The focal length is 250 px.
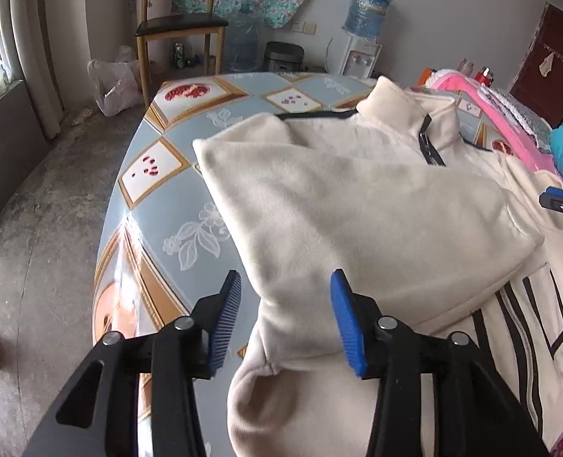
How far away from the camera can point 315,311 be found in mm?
139

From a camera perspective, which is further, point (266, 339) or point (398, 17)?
point (398, 17)

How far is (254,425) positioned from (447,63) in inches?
102.44

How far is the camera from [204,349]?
0.067 meters

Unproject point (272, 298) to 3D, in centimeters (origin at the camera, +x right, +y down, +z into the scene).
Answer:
(-0.5, 4.0, 14.0)

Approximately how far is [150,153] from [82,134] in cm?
109.2

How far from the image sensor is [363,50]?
131.1cm

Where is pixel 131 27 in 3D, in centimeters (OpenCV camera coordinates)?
(-91.3, -118.1, 93.5)

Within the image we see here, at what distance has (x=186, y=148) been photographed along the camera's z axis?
0.222m

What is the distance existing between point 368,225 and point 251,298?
0.349 ft

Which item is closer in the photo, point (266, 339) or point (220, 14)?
point (266, 339)

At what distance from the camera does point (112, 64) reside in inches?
32.05

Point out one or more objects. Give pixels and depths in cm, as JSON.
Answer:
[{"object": "cream fleece jacket", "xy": [367, 208], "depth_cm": 20.4}, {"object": "wooden chair", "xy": [180, 23], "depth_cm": 73.6}, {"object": "table", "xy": [170, 208], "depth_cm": 18.4}, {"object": "dispenser", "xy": [363, 52], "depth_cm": 132.7}]

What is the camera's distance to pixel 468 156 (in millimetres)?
308

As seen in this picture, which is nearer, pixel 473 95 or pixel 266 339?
pixel 266 339

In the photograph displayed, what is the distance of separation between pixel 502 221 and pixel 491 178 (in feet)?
0.372

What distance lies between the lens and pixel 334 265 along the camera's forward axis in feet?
0.524

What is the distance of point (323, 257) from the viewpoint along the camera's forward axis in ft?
0.532
